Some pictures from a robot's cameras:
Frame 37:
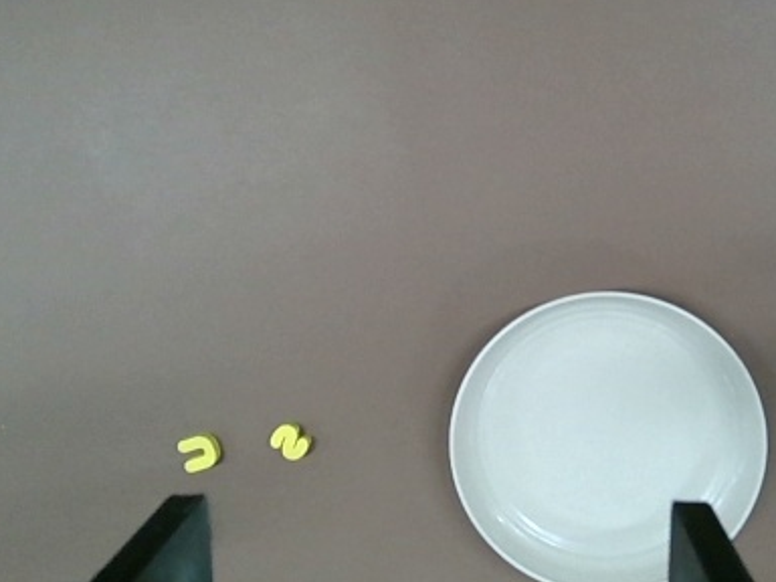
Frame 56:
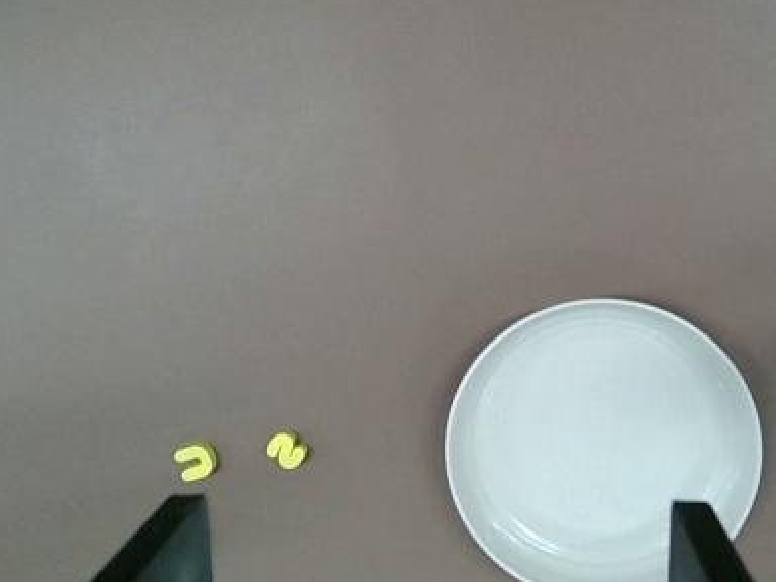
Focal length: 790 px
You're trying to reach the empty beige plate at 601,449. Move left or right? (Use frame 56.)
right
